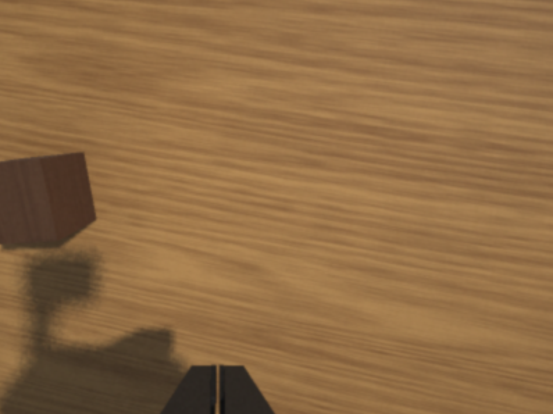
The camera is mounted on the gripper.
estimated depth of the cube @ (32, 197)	14.2 cm.
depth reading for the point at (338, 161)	17.4 cm.
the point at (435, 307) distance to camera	19.0 cm.
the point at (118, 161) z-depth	17.4 cm.
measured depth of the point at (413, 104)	16.9 cm.
